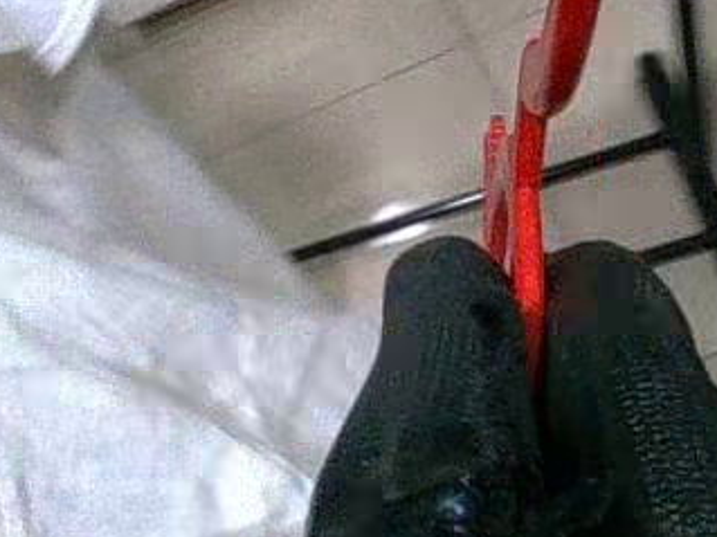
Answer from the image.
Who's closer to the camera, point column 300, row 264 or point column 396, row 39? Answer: point column 300, row 264
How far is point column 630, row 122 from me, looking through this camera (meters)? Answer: around 0.954 m
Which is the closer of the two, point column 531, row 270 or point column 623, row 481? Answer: point column 623, row 481
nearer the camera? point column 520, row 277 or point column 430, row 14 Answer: point column 520, row 277
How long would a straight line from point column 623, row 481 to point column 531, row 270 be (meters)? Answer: around 0.029 m
